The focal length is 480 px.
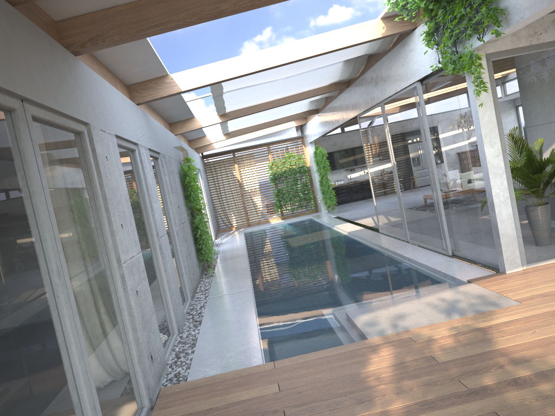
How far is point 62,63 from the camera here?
3627mm

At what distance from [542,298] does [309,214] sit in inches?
578

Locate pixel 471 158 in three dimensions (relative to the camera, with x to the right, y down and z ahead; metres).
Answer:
(2.55, -0.64, 6.32)

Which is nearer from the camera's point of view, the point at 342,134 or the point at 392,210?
the point at 392,210

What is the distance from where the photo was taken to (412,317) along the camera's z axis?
503 centimetres

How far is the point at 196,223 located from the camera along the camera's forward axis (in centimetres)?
959

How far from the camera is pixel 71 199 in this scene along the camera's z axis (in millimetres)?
3424

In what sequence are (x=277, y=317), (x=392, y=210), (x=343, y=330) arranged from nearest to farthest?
(x=343, y=330) < (x=277, y=317) < (x=392, y=210)

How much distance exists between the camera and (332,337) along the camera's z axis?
5175 mm

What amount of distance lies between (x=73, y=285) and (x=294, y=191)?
52.7 feet

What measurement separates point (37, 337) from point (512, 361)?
3.27 metres

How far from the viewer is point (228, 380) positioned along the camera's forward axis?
4359mm

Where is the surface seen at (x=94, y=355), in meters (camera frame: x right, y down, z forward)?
(-1.23, 0.99, 3.23)

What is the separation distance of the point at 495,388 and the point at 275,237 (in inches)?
449

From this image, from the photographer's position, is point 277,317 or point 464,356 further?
point 277,317

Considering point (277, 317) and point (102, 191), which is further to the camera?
point (277, 317)

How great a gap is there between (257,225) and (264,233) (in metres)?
2.86

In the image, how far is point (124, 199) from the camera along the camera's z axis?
15.3 feet

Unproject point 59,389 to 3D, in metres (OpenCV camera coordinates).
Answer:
(-1.18, 0.99, 2.61)

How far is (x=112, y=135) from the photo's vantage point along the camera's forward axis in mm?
4736

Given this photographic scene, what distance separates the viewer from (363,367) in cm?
406

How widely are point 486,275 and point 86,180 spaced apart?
473 cm

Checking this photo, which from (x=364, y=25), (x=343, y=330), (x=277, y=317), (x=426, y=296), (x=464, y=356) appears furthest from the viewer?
(x=364, y=25)
